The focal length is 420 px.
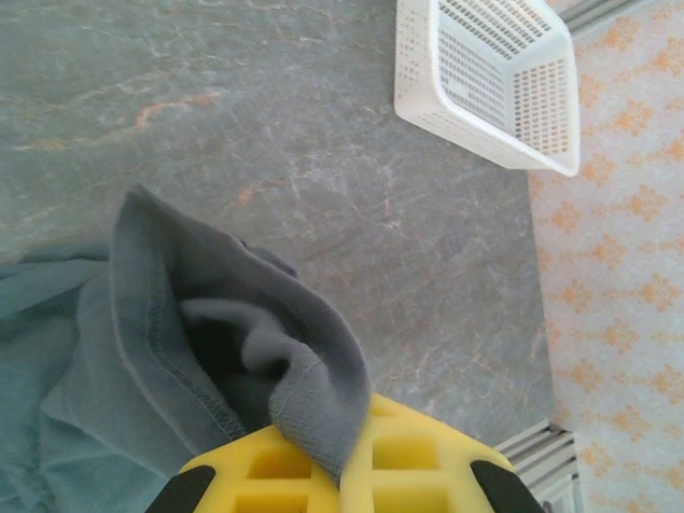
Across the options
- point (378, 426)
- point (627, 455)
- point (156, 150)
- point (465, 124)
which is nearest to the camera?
point (378, 426)

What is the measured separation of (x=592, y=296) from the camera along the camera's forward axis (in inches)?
29.06

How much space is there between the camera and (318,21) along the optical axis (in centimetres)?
50.7

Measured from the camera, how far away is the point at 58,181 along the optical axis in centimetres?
32.7

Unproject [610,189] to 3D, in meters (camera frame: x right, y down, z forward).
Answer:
(0.453, -0.114, 0.715)

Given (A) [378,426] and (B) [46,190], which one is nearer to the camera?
(A) [378,426]

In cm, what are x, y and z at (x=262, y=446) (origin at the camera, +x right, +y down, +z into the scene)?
(-1.4, 3.3, 7.2)

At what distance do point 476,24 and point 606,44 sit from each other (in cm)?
24.0

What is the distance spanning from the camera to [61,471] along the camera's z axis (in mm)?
277

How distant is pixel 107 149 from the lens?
351 mm

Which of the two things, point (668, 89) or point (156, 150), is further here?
point (668, 89)

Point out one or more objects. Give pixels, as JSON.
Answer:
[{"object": "inside-out t-shirt", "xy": [159, 354]}]

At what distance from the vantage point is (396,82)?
1.853 feet

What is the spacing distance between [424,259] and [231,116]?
1.006 ft

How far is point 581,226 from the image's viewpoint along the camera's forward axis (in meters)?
0.753

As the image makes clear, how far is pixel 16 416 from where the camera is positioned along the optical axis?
0.880ft

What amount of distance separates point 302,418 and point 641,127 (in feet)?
2.666

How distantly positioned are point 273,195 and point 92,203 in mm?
169
